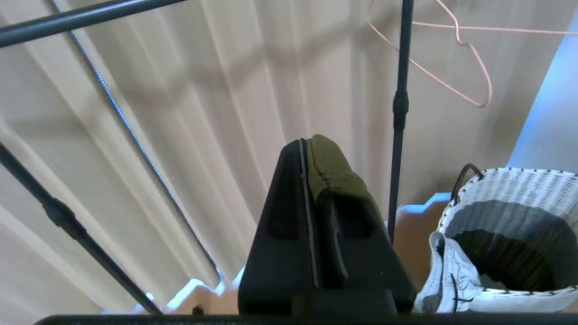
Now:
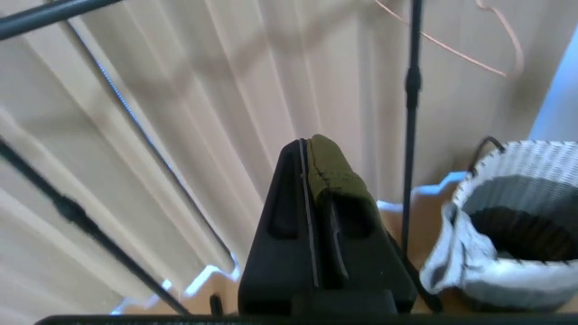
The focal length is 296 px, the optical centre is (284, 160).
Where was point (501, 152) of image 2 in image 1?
[480, 178]
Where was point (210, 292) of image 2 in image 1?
[193, 305]
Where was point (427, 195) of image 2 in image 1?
[413, 214]
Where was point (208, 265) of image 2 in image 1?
[192, 279]
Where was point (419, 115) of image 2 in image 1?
[405, 136]
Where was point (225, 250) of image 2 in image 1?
[210, 263]
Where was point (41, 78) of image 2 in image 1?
[36, 80]
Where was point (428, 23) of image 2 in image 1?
[416, 51]
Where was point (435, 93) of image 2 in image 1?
[421, 117]
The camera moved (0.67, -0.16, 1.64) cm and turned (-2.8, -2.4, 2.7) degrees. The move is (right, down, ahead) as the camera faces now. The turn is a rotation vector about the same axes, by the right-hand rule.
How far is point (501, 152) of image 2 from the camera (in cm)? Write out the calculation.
In image 1: (480, 178)
Lens distortion: small
Corrected for the turn = (480, 178) rotated by (2.8, 2.4, -2.7) degrees = (498, 154)
Shift in x = 498 - 501 = -3 px, too small to triangulate
Depth by eye: about 86.3 cm
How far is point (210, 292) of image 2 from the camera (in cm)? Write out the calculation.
In image 1: (193, 305)
Lens distortion: small
Corrected for the turn = (193, 305) rotated by (2.8, 2.4, -2.7) degrees = (215, 290)
Shift in x = 215 - 210 = 5 px, too small to triangulate
Depth by eye: about 127.1 cm
